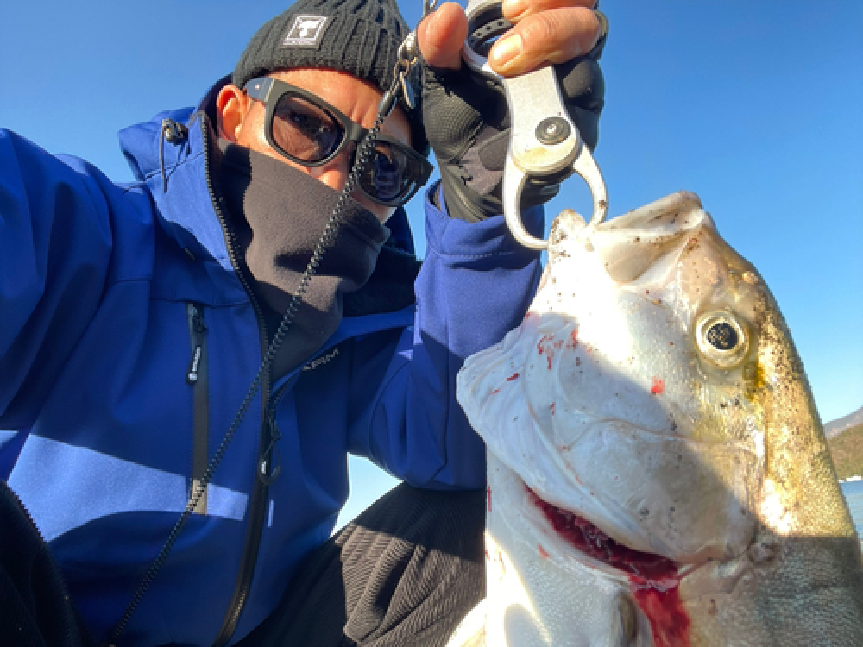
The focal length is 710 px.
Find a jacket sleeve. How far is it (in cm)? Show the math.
Position in the image: (439, 349)
Edges: (408, 480), (494, 218)
Apparent size = sqrt((494 - 408)^2 + (480 - 218)^2) = 276 px
Real size ≈ 21.2 cm
Distance = focal length * real size / apparent size = 710 * 21.2 / 276 = 54.5 cm
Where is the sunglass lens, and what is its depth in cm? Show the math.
Position in the image: (304, 130)
Edges: (277, 107), (333, 149)
Apparent size = sqrt((333 - 277)^2 + (149 - 107)^2) = 70 px
Real size ≈ 5.8 cm
Distance = focal length * real size / apparent size = 710 * 5.8 / 70 = 58.8 cm
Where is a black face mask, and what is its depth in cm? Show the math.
Position in the image: (290, 245)
Edges: (252, 150), (332, 333)
Apparent size = sqrt((332 - 252)^2 + (333 - 150)^2) = 200 px
Real size ≈ 15.6 cm
Distance = focal length * real size / apparent size = 710 * 15.6 / 200 = 55.4 cm
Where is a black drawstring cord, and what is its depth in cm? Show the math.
Position in the image: (171, 137)
Edges: (163, 190), (173, 119)
Apparent size = sqrt((173 - 163)^2 + (190 - 119)^2) = 72 px
Real size ≈ 5.6 cm
Distance = focal length * real size / apparent size = 710 * 5.6 / 72 = 55.2 cm
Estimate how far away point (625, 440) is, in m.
0.346
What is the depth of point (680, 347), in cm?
35.7
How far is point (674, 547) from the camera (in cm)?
34.1
